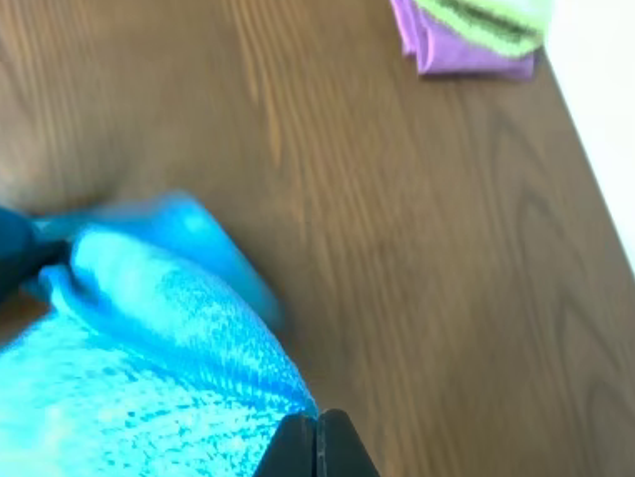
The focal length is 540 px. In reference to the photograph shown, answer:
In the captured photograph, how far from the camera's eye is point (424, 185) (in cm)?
52.4

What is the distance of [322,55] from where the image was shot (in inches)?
20.35

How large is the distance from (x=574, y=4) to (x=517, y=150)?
17.9 cm

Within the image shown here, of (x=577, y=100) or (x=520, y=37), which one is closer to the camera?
(x=520, y=37)

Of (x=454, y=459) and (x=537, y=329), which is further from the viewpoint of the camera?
(x=537, y=329)

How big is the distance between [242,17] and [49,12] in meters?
0.16

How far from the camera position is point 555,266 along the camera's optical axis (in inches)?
21.99

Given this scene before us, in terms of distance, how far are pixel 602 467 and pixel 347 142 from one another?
404mm

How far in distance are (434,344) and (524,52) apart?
0.30 meters

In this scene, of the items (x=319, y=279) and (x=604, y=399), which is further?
(x=604, y=399)

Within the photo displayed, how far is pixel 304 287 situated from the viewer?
1.521 feet

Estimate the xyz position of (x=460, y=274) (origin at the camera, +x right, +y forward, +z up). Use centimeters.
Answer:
(13.7, 51.8, -3.4)

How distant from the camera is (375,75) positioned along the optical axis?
20.94 inches

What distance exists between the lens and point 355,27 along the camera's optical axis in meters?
0.54

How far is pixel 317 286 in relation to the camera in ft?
1.53

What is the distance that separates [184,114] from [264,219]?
112mm

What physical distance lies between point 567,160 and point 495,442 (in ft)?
1.01

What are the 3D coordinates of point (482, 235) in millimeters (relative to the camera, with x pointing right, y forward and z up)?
(162, 535, 2)

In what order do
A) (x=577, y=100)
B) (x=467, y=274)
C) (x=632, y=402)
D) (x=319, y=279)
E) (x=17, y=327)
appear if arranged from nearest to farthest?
(x=17, y=327) < (x=319, y=279) < (x=467, y=274) < (x=632, y=402) < (x=577, y=100)

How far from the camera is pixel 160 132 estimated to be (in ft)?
1.48

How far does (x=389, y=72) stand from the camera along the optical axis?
53.8 cm

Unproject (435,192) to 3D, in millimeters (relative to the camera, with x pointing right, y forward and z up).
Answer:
(115, 528, 44)

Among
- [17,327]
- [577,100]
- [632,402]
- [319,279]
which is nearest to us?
[17,327]
